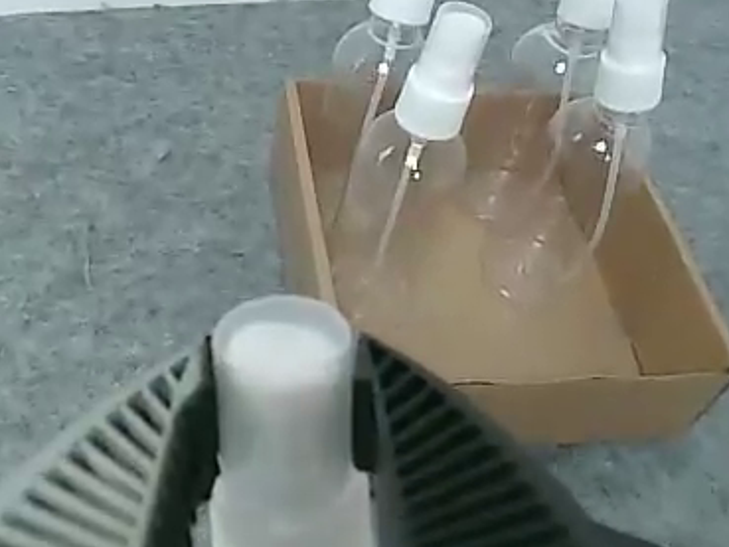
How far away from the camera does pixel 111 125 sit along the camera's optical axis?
0.396 metres

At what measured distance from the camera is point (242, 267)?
0.359 metres

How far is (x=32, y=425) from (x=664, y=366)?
0.729 ft

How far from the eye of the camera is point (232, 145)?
400 millimetres

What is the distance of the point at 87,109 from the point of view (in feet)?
1.311

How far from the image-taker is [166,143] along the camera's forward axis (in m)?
0.396

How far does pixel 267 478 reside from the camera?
5.29 inches

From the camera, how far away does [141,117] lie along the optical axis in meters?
0.402

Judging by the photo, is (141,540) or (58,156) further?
(58,156)

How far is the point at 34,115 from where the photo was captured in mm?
393

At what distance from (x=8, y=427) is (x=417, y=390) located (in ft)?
0.729

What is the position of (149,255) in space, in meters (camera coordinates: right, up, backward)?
(-0.087, 0.007, -0.358)

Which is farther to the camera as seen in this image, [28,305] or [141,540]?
[28,305]

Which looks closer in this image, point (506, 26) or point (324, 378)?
point (324, 378)

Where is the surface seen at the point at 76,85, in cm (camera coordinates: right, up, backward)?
(-13.4, 8.7, -40.7)

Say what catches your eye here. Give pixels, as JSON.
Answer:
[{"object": "cardboard box", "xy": [631, 393]}]

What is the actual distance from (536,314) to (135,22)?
9.63 inches

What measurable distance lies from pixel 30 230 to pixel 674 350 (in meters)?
0.251
